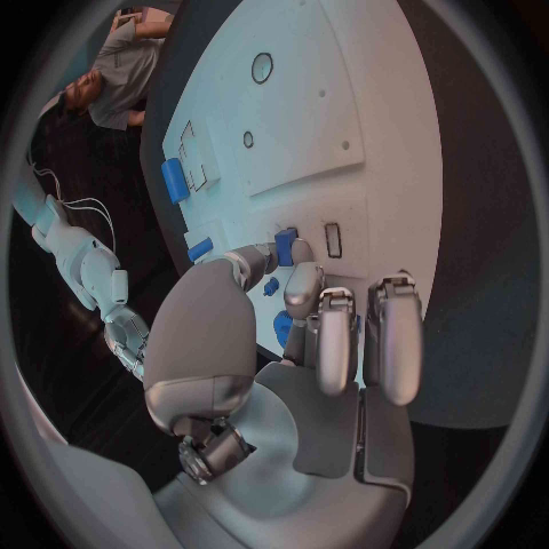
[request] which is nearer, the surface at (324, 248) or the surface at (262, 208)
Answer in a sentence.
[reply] From the camera's viewpoint, the closer of the surface at (324, 248) and the surface at (262, 208) is the surface at (324, 248).
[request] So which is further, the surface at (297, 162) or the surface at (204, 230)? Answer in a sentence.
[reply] When the surface at (297, 162) and the surface at (204, 230) are compared by camera distance, the farther is the surface at (204, 230).
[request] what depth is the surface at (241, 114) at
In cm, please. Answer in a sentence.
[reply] The surface at (241, 114) appears at a camera distance of 10.9 cm.
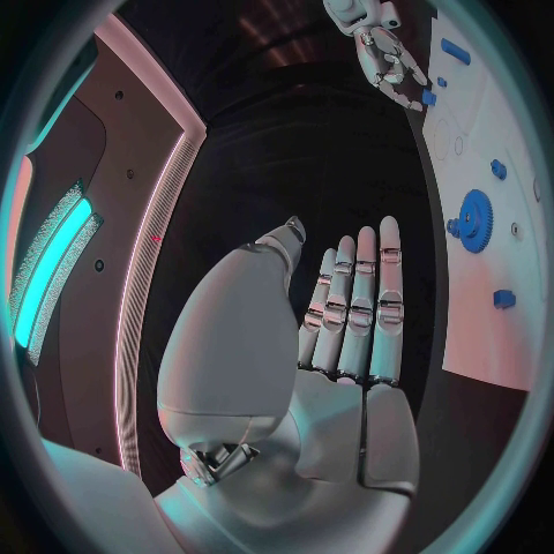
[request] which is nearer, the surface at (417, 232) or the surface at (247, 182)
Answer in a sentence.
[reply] From the camera's viewpoint, the closer of the surface at (417, 232) and the surface at (247, 182) is the surface at (417, 232).
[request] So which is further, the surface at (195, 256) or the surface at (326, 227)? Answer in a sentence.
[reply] When the surface at (195, 256) and the surface at (326, 227) are compared by camera distance, the farther is the surface at (195, 256).
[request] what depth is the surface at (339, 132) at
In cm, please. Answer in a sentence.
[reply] The surface at (339, 132) appears at a camera distance of 73.0 cm.
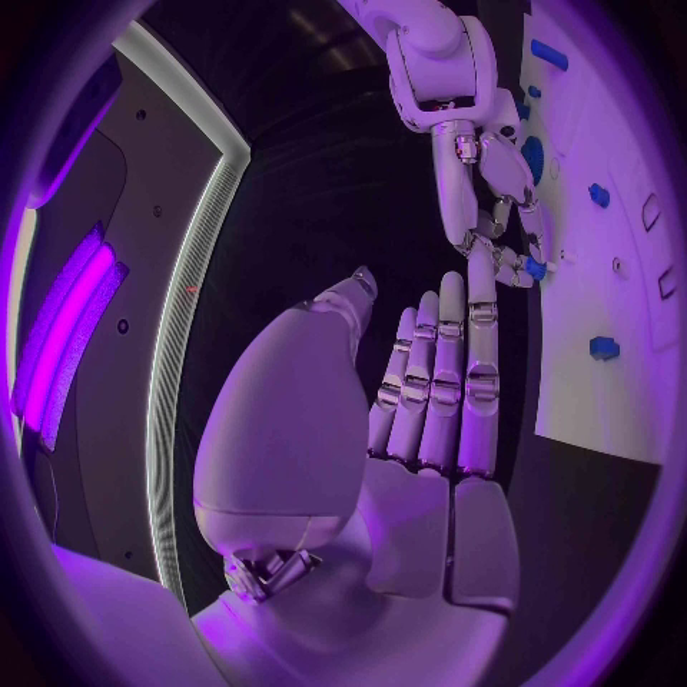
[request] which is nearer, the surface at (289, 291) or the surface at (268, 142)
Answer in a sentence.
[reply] From the camera's viewpoint, the closer of the surface at (289, 291) and the surface at (268, 142) is the surface at (289, 291).
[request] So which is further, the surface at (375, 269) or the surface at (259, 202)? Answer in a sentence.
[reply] When the surface at (375, 269) and the surface at (259, 202) are compared by camera distance, the farther is the surface at (259, 202).
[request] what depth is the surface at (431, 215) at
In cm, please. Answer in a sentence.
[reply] The surface at (431, 215) appears at a camera distance of 63.9 cm.
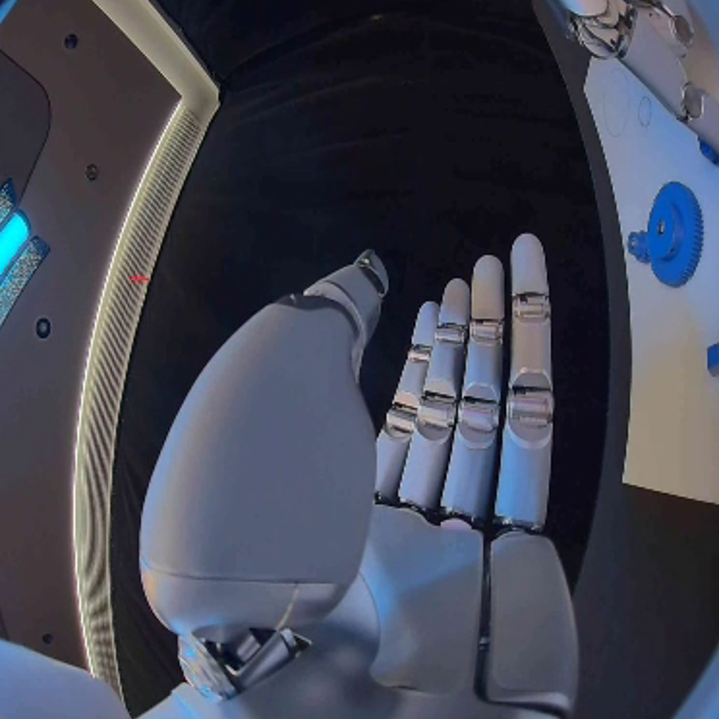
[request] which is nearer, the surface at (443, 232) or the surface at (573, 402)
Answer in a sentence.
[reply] From the camera's viewpoint, the closer of the surface at (443, 232) and the surface at (573, 402) is the surface at (573, 402).
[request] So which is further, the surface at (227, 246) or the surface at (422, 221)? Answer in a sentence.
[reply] When the surface at (227, 246) and the surface at (422, 221) are compared by camera distance, the farther is the surface at (227, 246).
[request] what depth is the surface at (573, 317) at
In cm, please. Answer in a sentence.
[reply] The surface at (573, 317) appears at a camera distance of 49.0 cm.
